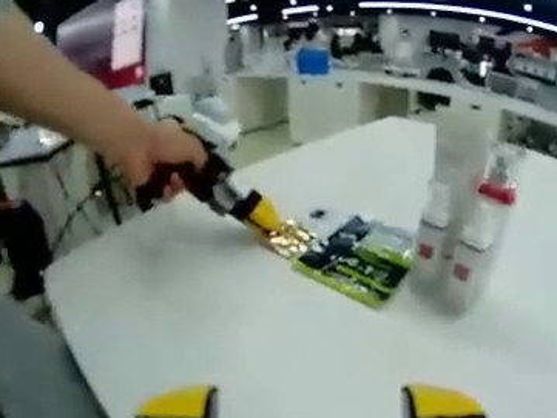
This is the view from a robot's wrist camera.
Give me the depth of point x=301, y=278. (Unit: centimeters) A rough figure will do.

35 cm

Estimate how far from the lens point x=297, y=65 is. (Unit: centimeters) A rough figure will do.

290 cm

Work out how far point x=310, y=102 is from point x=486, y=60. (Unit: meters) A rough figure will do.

2.90 m

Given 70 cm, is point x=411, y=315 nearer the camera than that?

yes

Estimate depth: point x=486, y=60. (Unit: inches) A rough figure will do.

138 in

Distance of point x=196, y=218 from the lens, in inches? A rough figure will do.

19 in

